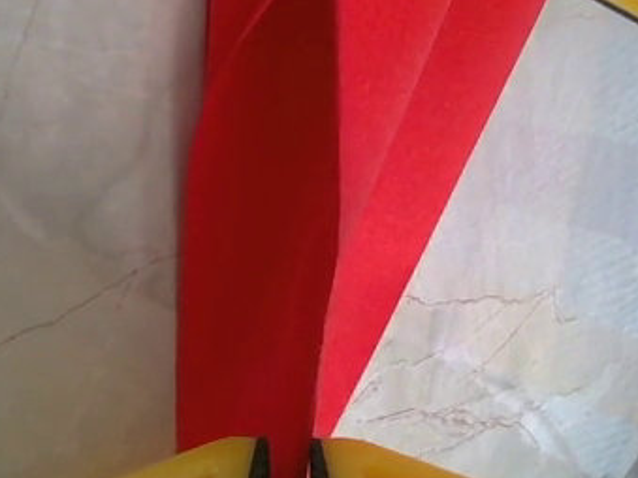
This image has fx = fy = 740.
Prompt: Identify whichever of point (337, 234) and point (375, 396) lies farther from the camera.
Response: point (375, 396)

Prompt: Order point (110, 200) and point (520, 136) by distance to the camera: which is closest?
Response: point (110, 200)

Prompt: Which is nearest the camera out of point (452, 95) and point (143, 390)?
Response: point (143, 390)

